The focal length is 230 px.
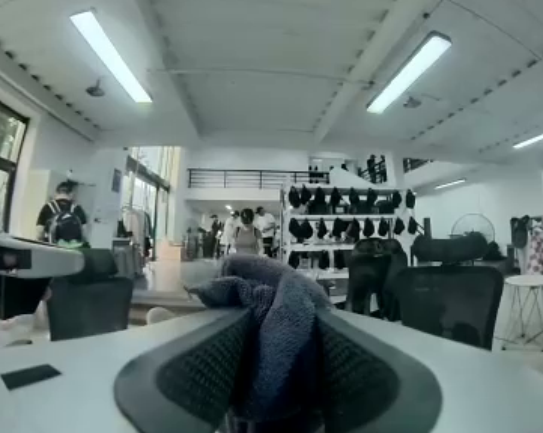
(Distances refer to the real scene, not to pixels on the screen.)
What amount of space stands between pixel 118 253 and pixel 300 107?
12.695ft

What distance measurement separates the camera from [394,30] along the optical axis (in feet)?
4.310

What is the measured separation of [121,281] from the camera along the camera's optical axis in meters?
1.255

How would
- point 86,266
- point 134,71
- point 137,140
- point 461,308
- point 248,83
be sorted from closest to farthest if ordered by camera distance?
point 461,308 < point 86,266 < point 134,71 < point 248,83 < point 137,140

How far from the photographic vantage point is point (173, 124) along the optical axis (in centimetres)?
325.1

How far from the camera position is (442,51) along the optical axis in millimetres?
1202

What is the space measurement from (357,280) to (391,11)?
2271 millimetres

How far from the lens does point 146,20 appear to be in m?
1.256

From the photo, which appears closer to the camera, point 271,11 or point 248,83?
point 271,11

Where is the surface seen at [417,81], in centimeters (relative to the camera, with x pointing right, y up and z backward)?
(173.8, 157.9, -211.4)

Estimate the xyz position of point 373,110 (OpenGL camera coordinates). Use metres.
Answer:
(1.139, 1.169, -2.209)

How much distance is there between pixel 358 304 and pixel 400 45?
246.7cm

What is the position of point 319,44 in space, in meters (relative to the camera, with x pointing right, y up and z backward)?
(0.439, 1.601, -1.736)

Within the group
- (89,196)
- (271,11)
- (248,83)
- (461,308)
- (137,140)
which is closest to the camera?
(461,308)

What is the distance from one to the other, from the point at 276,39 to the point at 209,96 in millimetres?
1235

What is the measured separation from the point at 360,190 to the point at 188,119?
259.7 centimetres

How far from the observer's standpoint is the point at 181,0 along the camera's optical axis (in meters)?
1.235

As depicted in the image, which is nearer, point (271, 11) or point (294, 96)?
point (271, 11)

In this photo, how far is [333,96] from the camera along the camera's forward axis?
2.597m

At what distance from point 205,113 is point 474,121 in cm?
425.2

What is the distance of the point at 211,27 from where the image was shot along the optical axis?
1.542 m

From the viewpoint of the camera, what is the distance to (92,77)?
196.2 cm

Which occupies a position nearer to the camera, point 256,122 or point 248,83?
point 248,83
